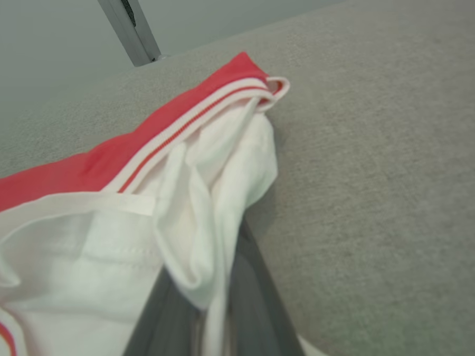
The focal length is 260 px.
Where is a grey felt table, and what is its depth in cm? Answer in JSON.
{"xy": [409, 159], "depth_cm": 11.4}
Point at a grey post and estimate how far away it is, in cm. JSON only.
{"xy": [129, 26], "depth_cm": 49.8}
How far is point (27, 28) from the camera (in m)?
0.478
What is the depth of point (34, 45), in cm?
50.2
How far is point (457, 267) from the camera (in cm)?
8.6
